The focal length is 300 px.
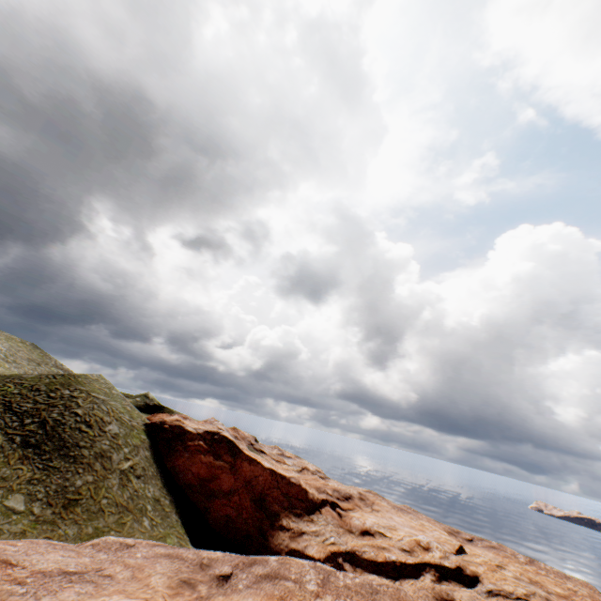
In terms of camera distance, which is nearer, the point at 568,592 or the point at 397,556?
the point at 397,556

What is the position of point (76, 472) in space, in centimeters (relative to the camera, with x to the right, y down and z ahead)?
(-1896, 1459, 2544)

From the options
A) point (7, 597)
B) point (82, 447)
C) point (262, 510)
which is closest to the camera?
point (7, 597)

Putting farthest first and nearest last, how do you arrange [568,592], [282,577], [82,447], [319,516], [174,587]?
1. [568,592]
2. [319,516]
3. [82,447]
4. [282,577]
5. [174,587]

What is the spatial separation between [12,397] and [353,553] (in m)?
38.4

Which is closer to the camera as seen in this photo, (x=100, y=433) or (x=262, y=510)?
(x=100, y=433)

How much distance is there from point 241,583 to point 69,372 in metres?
58.9

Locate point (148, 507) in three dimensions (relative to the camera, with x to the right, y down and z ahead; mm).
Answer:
(-14029, 19154, 27797)

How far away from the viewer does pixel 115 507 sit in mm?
25094

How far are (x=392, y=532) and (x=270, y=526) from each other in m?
17.8

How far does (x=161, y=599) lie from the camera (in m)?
17.1

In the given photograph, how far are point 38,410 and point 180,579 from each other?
21.4 m

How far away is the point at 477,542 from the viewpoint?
51.1 metres

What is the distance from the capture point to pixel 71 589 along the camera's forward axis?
15664 mm

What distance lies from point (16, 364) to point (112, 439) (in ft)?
115

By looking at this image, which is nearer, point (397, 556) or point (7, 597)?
point (7, 597)

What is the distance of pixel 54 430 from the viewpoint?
27656mm

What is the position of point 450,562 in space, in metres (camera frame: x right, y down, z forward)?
(16.53, 28.96, 33.16)

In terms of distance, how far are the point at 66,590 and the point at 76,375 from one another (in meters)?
26.7

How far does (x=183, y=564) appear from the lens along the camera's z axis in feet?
67.7

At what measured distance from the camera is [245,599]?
19.5 m

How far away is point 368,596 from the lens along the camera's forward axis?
71.2 ft

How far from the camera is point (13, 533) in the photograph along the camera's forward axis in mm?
19250
